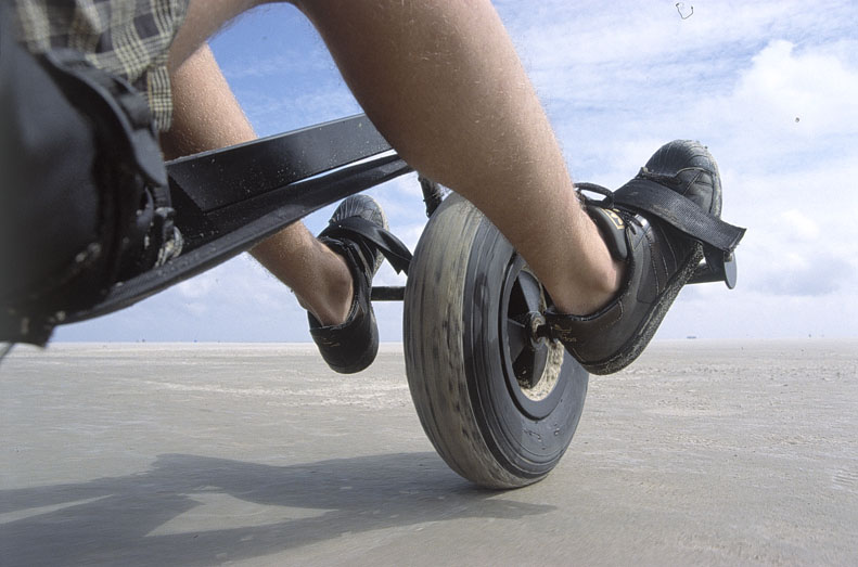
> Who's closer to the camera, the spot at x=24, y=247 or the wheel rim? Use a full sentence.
For the spot at x=24, y=247 versus the wheel rim, closer to the camera is the spot at x=24, y=247.
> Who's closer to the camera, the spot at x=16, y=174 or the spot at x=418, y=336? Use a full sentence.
For the spot at x=16, y=174 versus the spot at x=418, y=336, closer to the camera is the spot at x=16, y=174.
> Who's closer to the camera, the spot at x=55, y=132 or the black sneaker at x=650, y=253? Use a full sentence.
For the spot at x=55, y=132 versus the black sneaker at x=650, y=253, closer to the camera is the spot at x=55, y=132.
